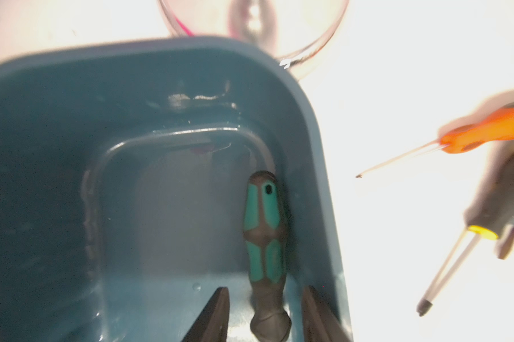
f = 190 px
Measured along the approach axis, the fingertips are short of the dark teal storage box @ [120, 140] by 3 in.
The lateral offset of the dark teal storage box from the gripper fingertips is 4 in left.
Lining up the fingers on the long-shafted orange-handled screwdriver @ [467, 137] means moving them 6 in right and 2 in up.
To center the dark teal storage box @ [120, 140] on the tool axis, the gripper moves 4 in left and 2 in up.
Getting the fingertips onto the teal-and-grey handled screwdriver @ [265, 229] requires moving 0 in right, 1 in up and 1 in forward.
